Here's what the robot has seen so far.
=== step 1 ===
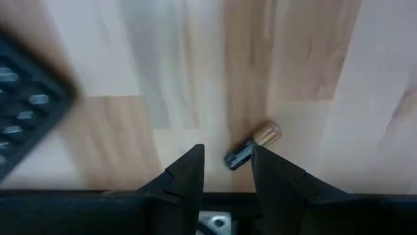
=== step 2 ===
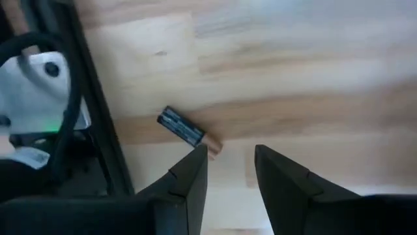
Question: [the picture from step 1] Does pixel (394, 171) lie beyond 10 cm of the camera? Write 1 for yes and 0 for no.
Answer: 1

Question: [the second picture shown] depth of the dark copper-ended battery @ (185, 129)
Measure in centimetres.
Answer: 15.0

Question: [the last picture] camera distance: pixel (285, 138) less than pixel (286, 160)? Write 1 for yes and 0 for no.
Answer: 0

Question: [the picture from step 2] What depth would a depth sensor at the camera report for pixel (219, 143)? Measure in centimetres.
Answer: 15.5

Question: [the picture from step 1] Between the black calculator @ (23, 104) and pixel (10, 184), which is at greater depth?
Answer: pixel (10, 184)

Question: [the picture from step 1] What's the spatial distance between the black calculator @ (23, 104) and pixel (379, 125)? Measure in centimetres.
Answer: 25.0

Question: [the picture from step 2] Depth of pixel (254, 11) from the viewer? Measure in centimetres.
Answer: 12.1

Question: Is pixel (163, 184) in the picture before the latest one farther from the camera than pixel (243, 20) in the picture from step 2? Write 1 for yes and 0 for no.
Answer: 0

